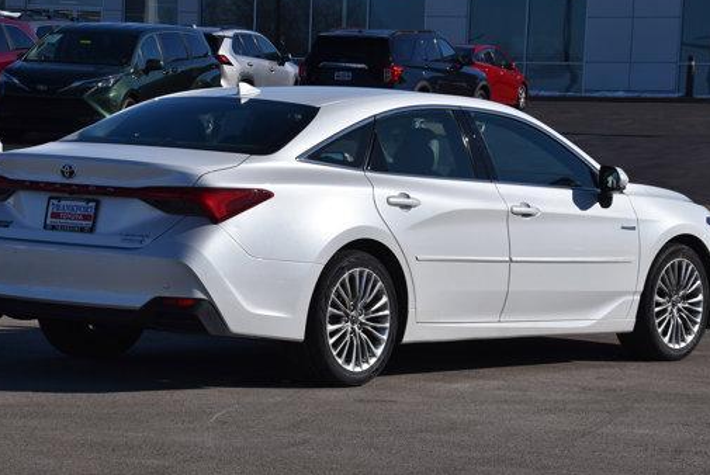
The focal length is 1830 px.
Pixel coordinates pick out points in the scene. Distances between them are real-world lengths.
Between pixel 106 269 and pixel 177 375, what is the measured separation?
101 centimetres

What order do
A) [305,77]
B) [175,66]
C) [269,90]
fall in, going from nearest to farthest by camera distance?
[269,90]
[175,66]
[305,77]

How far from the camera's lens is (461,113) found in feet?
32.0

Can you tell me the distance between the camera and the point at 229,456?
701cm

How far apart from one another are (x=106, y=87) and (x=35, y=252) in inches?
682

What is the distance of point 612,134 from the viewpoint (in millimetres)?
33513

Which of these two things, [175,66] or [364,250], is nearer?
[364,250]

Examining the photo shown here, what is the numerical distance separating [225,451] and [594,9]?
48.0 m

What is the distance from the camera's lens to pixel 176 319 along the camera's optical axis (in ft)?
26.9

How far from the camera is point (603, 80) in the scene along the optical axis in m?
54.0

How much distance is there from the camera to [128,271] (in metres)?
8.22

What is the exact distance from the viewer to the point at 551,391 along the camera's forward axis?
9078 mm

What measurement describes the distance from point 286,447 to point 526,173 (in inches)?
126

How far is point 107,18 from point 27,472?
52015 mm

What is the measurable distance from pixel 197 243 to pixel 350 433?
3.88 ft

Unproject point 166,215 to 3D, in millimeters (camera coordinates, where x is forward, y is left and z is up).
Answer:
(8228, 846, 98)

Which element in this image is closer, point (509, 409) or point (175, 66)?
point (509, 409)

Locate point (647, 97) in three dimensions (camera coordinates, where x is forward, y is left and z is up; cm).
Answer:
(5067, -808, 387)

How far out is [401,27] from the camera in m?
55.5

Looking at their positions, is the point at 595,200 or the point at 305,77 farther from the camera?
the point at 305,77

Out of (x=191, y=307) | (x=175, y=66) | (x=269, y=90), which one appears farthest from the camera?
(x=175, y=66)

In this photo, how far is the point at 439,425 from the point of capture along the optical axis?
7894 millimetres

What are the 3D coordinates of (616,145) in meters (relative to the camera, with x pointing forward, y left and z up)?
(31.03, -4.43, 1.56)
